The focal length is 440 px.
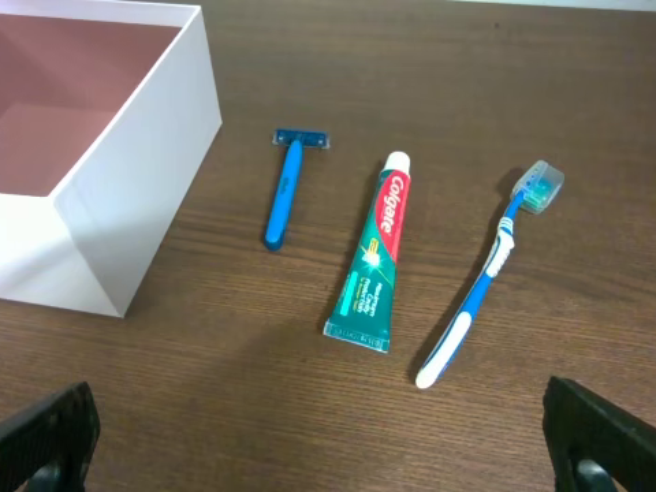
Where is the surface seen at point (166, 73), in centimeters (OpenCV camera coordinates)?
(-9.5, -10.2, 25.5)

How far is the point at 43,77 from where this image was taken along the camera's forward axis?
350mm

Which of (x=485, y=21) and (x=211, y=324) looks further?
(x=485, y=21)

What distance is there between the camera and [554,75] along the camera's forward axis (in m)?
0.420

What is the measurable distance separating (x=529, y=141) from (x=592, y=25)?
244mm

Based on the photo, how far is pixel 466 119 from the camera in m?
0.371

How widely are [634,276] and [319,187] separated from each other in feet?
0.667

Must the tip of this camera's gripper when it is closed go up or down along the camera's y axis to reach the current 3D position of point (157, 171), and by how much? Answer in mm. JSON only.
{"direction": "up", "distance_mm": 79}

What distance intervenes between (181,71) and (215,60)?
0.175 metres

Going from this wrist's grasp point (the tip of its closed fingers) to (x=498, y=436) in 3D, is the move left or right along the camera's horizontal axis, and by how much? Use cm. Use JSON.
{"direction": "right", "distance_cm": 8.3}

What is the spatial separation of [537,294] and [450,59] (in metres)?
0.276

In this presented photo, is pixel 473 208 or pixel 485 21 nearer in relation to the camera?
pixel 473 208

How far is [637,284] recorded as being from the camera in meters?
0.266

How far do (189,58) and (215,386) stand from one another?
0.676 ft

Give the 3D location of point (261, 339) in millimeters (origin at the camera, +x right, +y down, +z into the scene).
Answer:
(-36, 50, 237)

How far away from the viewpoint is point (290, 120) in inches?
14.44

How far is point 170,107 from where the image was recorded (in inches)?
10.48

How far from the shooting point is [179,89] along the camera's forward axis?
0.276m

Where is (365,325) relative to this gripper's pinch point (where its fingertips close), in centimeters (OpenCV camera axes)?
(2.4, 0.8, 14.0)

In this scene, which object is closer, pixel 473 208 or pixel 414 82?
pixel 473 208

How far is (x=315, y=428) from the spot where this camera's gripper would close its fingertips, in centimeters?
12.4

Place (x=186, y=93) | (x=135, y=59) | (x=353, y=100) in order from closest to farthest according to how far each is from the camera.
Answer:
1. (x=186, y=93)
2. (x=135, y=59)
3. (x=353, y=100)

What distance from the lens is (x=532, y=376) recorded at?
22.8 cm

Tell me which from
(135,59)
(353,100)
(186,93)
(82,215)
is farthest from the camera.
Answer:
(353,100)

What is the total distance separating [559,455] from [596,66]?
17.91 inches

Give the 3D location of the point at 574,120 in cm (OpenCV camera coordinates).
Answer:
(20.4, -10.3, 37.3)

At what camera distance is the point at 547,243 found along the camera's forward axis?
28.5 cm
